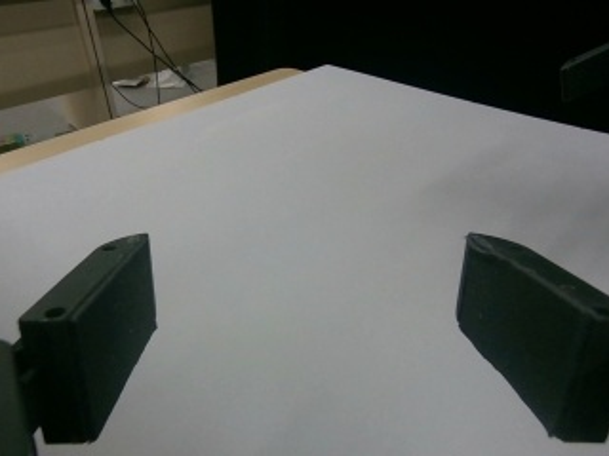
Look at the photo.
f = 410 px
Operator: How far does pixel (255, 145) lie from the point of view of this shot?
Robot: 44.5cm.
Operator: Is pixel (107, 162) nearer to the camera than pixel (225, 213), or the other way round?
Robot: Pixel (225, 213).
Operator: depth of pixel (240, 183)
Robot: 38.0cm.
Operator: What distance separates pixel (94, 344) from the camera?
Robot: 6.9cm.
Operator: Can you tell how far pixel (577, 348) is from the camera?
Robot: 7.0cm.
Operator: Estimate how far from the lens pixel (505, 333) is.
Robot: 8.7cm.
